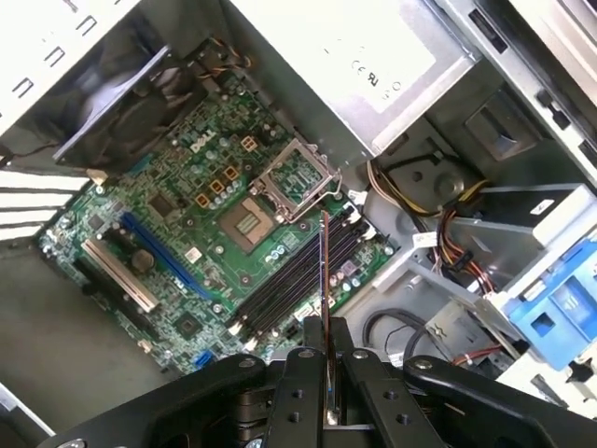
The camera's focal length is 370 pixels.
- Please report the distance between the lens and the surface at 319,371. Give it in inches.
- Approx. 4.1 in.
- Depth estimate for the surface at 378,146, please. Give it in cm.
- Approx. 20.4 cm.
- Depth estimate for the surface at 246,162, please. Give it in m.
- Approx. 0.342 m.
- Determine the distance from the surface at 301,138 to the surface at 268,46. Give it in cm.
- Approx. 14.1 cm.
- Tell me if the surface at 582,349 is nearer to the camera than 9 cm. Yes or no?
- No.
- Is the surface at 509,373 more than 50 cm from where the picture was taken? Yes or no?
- No.
